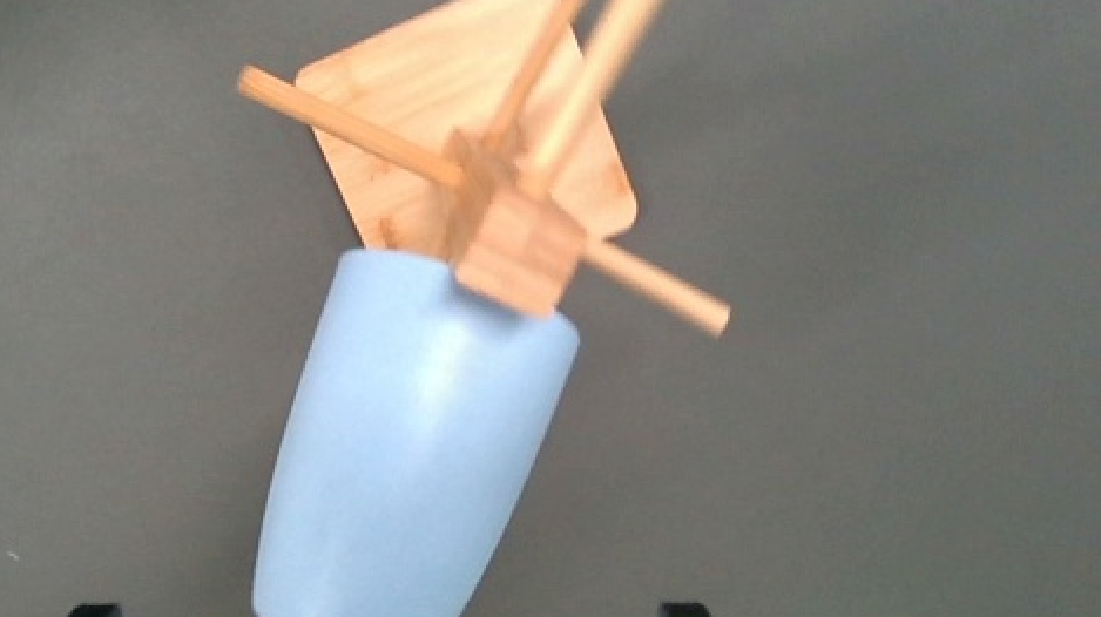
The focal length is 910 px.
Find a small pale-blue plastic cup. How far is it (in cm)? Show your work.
Location: (430, 388)
Opposite edges: (289, 423), (515, 504)
Apparent span = √((515 − 289)² + (504 − 423)²) = 240 px
Actual span ≈ 6.6 cm
Distance = focal length × actual span ÷ apparent span = 910 × 6.6 ÷ 240 = 25.0 cm
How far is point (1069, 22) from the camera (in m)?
0.54
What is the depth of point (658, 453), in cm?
59.8
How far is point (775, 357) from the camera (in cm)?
58.4
